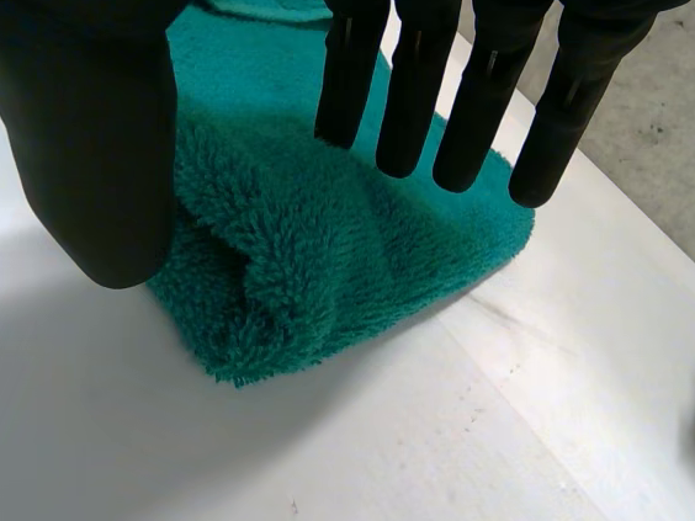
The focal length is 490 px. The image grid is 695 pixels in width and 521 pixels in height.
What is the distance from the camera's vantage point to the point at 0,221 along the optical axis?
115 mm

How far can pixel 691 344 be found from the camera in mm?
357

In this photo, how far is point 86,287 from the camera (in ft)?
0.382

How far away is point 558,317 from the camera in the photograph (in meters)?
0.256

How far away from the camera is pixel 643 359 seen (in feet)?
0.932

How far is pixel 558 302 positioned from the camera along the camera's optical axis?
0.877 ft

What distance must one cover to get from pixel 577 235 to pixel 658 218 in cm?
32.4

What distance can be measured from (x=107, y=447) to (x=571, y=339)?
0.221 m

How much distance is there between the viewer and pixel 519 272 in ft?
0.864

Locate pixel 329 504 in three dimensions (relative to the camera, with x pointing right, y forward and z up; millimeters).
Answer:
(-4, 114, -58)

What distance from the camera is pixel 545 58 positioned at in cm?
63.8

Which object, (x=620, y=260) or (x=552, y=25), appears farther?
(x=552, y=25)

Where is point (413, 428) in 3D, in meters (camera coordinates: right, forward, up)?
(0.020, 0.146, -0.051)

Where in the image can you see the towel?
(329,249)

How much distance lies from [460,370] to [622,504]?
0.082 m

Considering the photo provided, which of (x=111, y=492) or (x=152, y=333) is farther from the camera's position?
(x=152, y=333)

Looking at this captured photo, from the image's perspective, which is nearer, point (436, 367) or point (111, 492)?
point (111, 492)

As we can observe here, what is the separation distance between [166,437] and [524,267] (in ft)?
0.717
